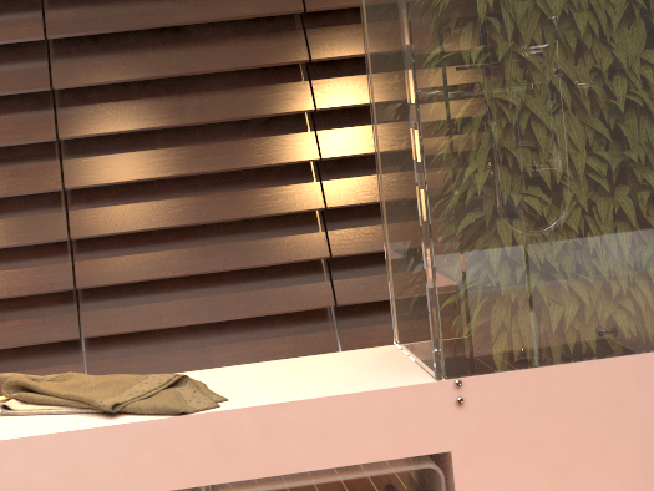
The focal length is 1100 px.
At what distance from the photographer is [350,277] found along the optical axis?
4.36 m

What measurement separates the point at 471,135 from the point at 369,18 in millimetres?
403

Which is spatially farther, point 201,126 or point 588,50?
point 201,126

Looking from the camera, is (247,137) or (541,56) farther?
(247,137)

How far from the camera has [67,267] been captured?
4142mm

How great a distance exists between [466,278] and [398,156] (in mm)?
301

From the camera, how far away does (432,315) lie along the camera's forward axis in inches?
91.6

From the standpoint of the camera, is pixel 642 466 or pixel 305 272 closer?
pixel 642 466

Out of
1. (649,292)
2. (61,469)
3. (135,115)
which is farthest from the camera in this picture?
(135,115)

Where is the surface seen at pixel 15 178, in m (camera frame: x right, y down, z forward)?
(-1.17, -0.25, 4.06)

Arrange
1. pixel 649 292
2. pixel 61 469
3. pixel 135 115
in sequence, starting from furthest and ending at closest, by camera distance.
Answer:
pixel 135 115 > pixel 649 292 > pixel 61 469

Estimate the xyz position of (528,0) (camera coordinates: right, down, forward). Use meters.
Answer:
(0.41, -0.50, 2.28)

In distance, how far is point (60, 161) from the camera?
4221 millimetres

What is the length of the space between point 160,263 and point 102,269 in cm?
22

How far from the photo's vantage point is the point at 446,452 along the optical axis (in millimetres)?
2413

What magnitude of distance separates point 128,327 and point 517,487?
6.95ft

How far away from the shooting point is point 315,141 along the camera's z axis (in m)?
4.25

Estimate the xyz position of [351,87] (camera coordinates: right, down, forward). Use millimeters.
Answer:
(96, -607, 4249)

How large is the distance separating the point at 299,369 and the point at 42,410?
22.8 inches

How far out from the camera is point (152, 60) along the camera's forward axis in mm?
4093

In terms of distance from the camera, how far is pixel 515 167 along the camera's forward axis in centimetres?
232

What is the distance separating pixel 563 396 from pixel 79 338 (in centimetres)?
226

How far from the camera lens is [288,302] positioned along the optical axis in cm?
429
